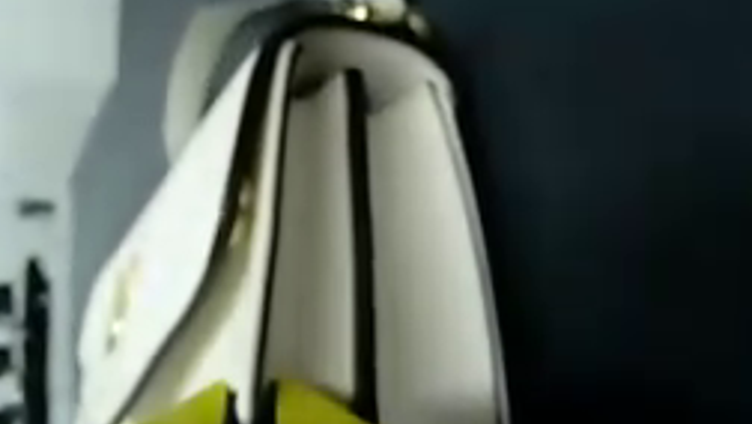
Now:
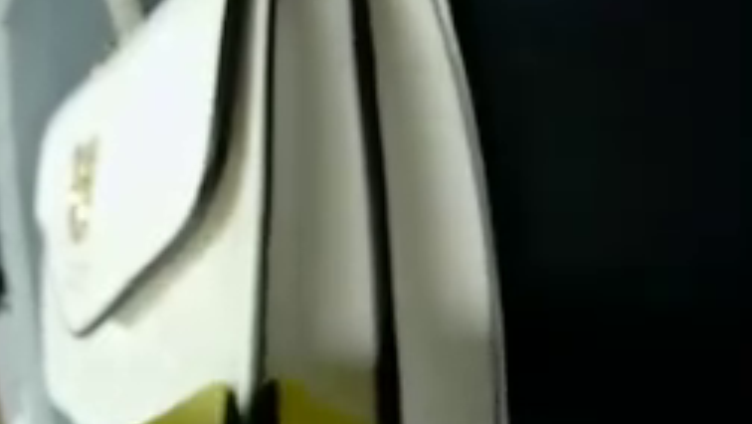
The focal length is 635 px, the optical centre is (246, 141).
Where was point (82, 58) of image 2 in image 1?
[134, 201]
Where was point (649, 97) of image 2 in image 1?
[499, 161]
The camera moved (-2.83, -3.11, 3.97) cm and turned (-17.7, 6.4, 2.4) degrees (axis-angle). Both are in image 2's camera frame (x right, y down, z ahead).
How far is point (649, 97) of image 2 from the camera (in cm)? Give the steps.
Match in image 1: (499, 161)
Lens distortion: too large to triangulate
Estimated depth ≈ 9.2 cm
